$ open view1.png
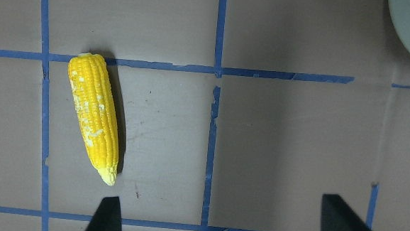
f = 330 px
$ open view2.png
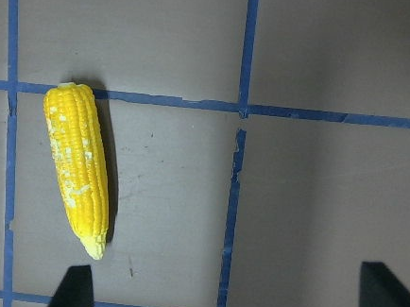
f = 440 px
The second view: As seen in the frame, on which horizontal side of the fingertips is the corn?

left

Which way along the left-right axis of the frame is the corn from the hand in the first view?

left

